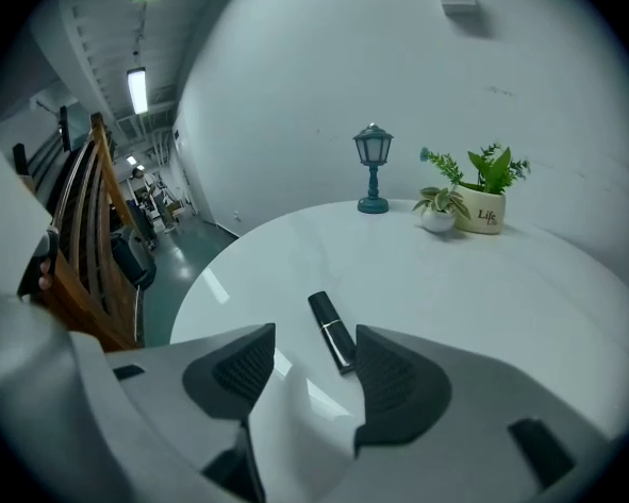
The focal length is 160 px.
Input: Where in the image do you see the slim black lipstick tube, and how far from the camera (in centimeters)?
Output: column 333, row 330, 12.3 cm
